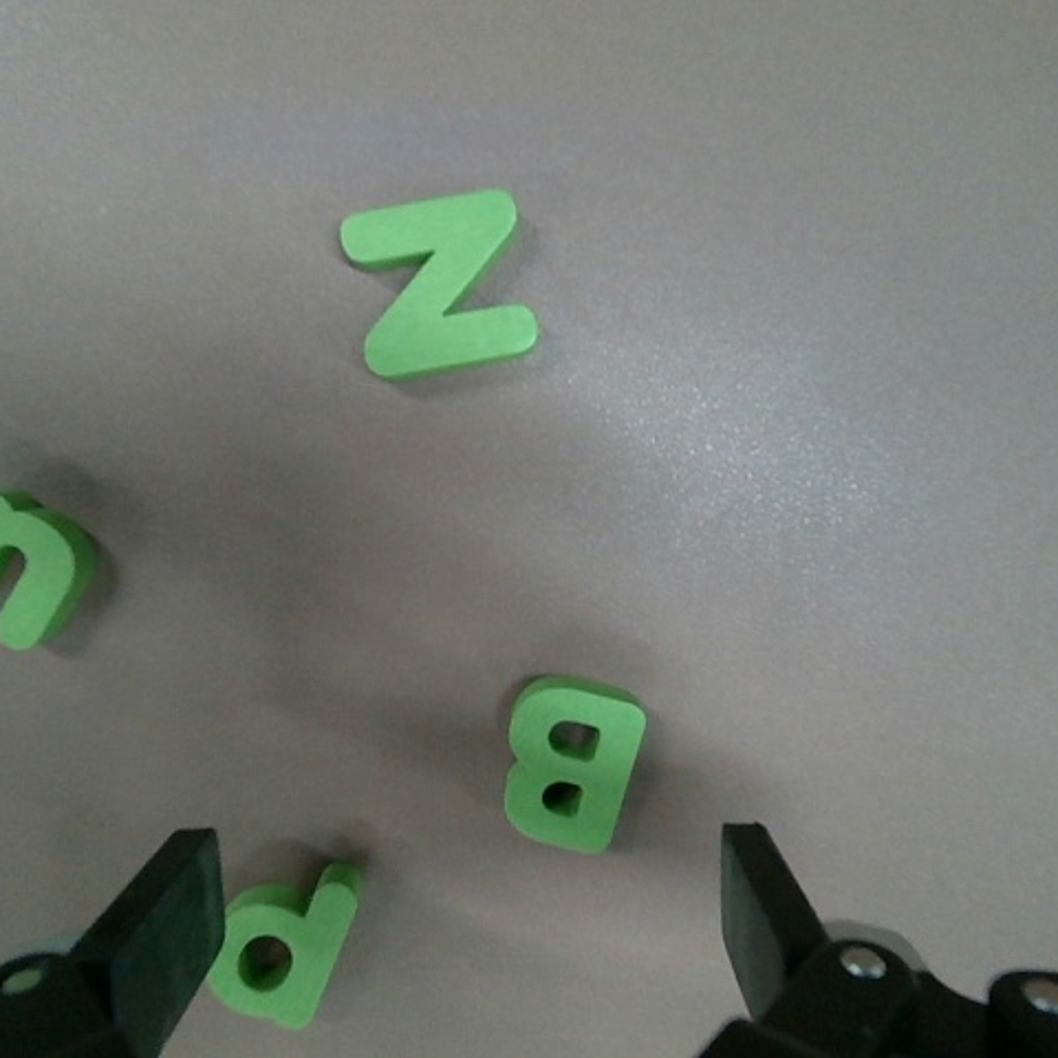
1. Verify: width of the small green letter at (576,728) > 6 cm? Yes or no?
No
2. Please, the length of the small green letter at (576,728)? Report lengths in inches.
About 1.3 in
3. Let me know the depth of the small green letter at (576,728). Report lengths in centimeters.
About 16.6 cm
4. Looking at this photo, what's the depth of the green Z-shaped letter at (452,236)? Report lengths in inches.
About 5.9 in
